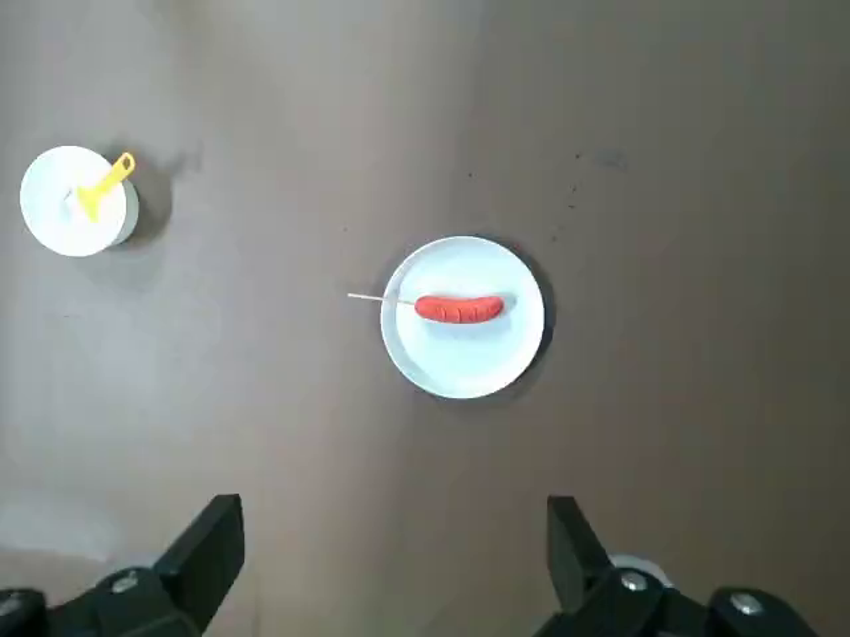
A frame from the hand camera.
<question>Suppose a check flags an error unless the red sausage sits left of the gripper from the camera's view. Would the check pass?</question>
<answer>no</answer>
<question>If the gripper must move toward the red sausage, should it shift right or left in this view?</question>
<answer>right</answer>
